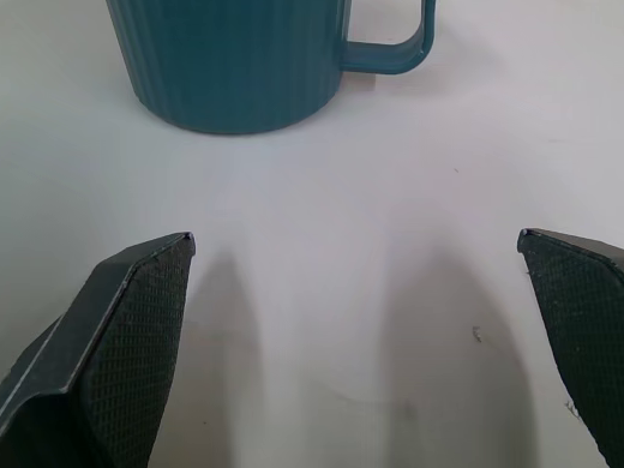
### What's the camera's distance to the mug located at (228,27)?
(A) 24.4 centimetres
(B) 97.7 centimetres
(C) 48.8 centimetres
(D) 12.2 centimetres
D

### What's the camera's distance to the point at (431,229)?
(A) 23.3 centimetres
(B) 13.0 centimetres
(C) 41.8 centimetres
B

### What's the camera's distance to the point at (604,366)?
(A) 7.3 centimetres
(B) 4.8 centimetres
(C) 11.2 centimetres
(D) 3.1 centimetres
A

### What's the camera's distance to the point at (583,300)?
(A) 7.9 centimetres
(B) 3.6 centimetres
A

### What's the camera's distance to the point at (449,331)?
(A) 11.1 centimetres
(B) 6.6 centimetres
A

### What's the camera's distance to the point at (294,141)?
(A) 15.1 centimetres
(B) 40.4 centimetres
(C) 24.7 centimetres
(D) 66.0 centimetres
A

